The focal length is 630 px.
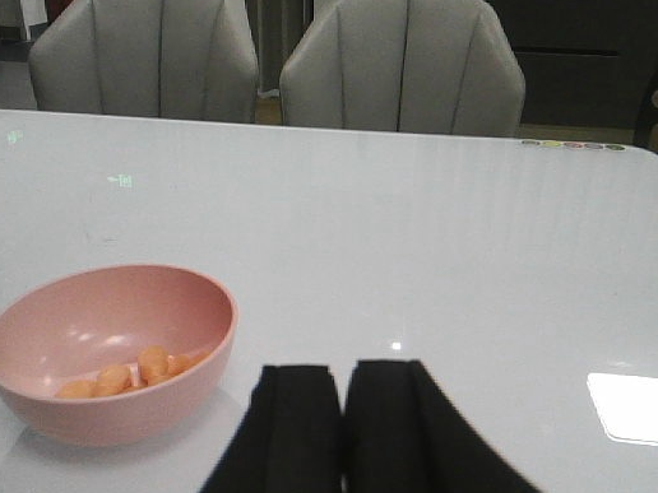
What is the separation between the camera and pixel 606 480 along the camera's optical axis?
0.335m

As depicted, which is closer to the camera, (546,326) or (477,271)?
(546,326)

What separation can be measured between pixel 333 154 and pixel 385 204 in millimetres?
169

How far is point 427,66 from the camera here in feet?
4.080

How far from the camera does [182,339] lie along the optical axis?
1.296 ft

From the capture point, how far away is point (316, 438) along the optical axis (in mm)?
87

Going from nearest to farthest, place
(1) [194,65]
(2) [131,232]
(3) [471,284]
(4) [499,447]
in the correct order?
(4) [499,447], (3) [471,284], (2) [131,232], (1) [194,65]

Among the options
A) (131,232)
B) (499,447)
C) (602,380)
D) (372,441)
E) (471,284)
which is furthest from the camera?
(131,232)

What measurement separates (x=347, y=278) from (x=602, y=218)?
0.298 metres

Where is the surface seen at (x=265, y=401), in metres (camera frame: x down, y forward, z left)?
(0.024, 0.098, 0.010)

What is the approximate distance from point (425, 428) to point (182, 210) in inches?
22.28

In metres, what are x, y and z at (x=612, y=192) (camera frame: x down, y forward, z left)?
(-0.061, 0.714, -0.320)

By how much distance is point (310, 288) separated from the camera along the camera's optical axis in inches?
19.78

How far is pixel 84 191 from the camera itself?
0.664 meters

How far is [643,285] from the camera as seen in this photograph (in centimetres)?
52.4

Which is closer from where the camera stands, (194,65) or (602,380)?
(602,380)

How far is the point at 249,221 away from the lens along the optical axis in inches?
24.11

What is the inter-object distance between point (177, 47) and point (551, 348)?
1125 mm

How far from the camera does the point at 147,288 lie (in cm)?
39.4

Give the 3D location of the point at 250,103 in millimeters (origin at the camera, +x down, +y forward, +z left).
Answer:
(-286, 1254, 157)

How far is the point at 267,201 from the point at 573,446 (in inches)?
15.63

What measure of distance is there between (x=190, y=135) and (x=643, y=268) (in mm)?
580
